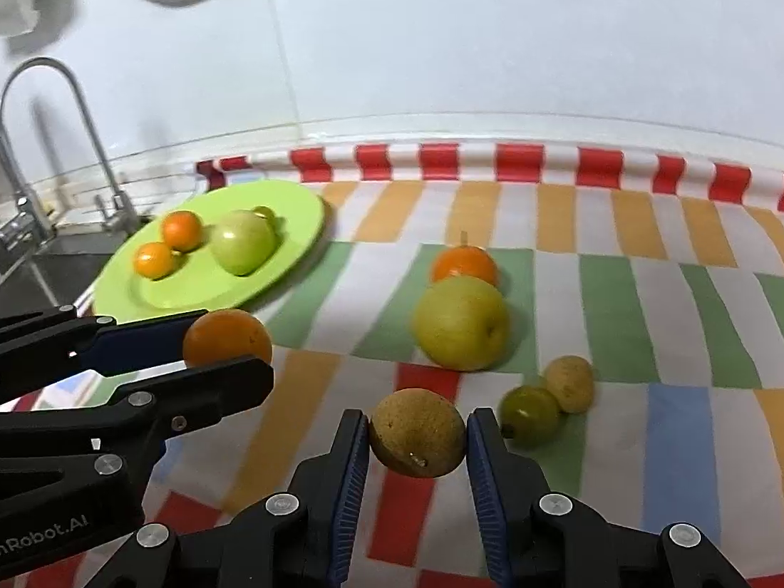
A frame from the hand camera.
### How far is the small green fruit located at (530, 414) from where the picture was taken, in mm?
Approximately 184 mm.

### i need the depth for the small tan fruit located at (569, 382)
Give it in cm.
Approximately 19.3 cm.

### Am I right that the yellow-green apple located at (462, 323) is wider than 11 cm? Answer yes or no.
No.

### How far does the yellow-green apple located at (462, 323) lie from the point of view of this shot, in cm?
Approximately 20.8 cm.

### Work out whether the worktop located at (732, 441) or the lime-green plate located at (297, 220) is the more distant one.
The lime-green plate.

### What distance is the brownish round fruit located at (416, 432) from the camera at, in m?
Approximately 0.109 m.

